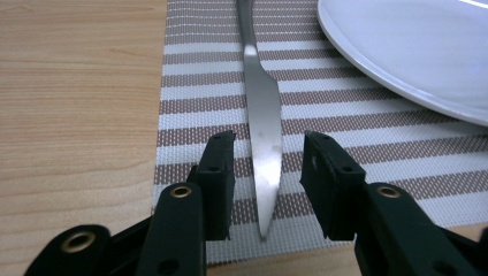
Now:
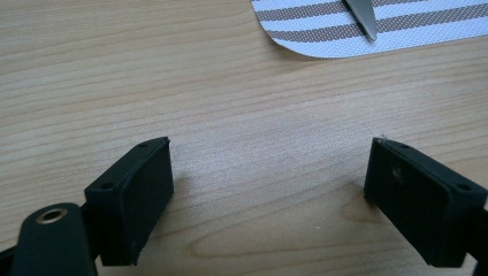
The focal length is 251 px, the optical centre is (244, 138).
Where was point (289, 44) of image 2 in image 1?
hidden
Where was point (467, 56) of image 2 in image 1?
hidden
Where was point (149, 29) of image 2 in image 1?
[11, 181]
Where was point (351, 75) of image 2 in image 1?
out of view
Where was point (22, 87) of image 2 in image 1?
out of view
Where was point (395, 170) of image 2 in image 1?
on the gripper
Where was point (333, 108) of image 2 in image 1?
out of view
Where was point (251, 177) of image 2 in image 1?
out of view
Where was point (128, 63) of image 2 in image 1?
out of view
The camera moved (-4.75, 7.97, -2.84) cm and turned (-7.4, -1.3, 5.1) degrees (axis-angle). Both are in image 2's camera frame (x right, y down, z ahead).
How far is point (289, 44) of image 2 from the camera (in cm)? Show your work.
Match in image 1: hidden, so can't triangulate
Estimated depth ≈ 13.4 cm
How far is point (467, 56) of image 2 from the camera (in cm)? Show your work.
Match in image 1: hidden, so can't triangulate
Estimated depth ≈ 13.9 cm
